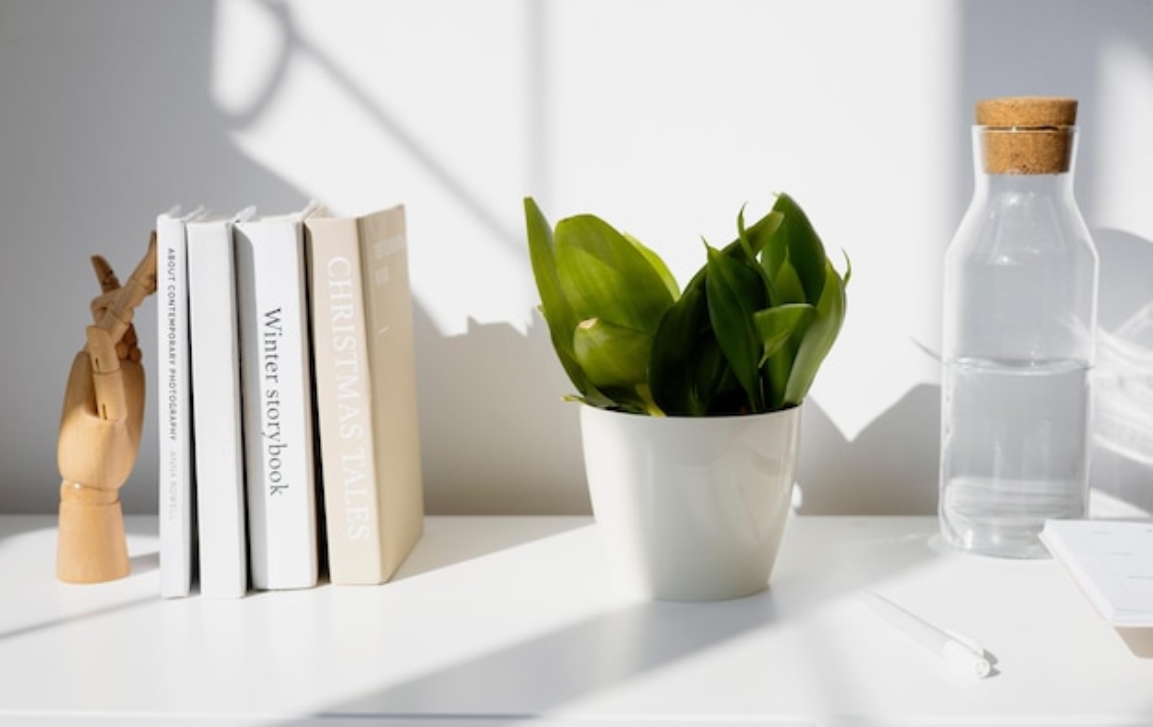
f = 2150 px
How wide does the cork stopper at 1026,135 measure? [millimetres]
56 millimetres.
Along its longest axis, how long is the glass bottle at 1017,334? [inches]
11.4 inches.
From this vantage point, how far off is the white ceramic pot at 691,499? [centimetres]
124.2 centimetres.
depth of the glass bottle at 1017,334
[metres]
1.381 metres.
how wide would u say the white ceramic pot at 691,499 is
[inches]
4.5 inches.
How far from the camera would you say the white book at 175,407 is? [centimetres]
127.0 centimetres.
